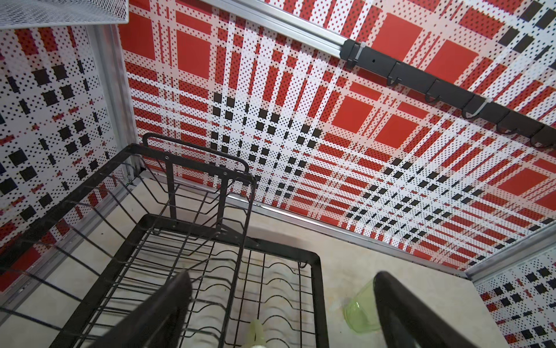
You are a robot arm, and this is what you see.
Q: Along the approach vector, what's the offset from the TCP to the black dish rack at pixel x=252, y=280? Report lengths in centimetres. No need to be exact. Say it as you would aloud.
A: twenty-three centimetres
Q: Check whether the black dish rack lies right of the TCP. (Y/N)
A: N
